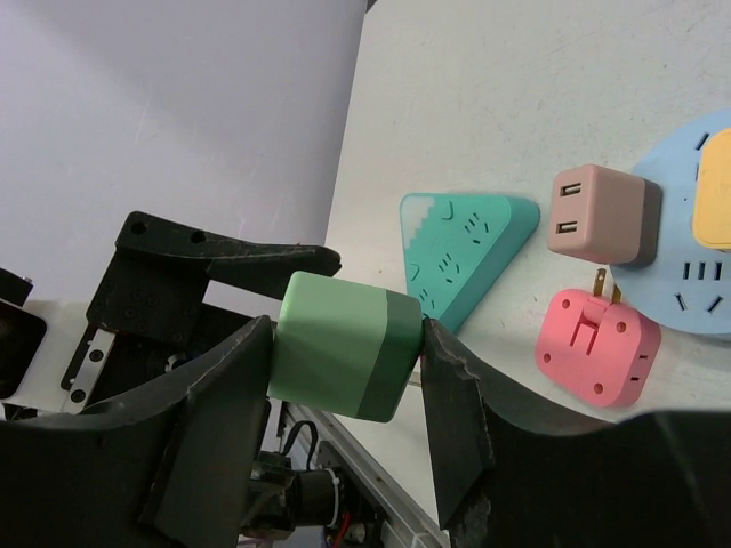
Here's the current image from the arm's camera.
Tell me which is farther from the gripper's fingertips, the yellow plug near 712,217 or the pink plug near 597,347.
the pink plug
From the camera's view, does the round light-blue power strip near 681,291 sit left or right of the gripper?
right
